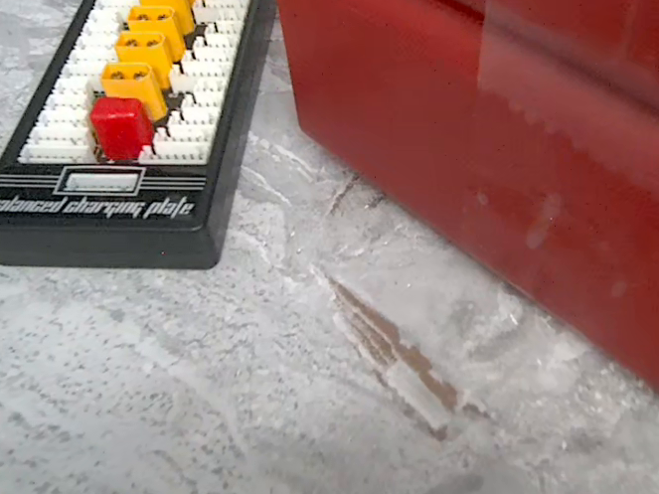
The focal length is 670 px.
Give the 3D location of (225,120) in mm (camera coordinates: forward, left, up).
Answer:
(205, 31, 37)

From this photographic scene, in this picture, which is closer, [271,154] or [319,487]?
[319,487]

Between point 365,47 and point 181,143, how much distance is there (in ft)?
0.23

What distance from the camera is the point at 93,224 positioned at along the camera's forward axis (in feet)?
0.61

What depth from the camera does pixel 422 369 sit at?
17.3cm

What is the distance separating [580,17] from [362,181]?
11.0 cm

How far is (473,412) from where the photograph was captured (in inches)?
6.50

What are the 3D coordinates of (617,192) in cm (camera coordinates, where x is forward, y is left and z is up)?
(12.3, -5.5, 1.0)

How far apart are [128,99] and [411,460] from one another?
0.409 ft

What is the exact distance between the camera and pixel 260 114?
0.756 ft

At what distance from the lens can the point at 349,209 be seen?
203mm

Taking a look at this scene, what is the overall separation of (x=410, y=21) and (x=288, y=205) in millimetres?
80

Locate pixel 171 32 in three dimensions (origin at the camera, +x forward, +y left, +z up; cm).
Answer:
(22.3, 5.2, 6.9)

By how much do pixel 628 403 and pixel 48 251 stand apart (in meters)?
0.16

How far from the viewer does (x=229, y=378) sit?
0.18 metres

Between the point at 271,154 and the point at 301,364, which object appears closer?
the point at 301,364

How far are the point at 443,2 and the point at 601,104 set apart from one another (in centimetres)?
4.0

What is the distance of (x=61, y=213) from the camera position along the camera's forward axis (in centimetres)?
18.9

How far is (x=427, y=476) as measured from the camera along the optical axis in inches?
6.23

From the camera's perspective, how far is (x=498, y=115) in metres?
0.14
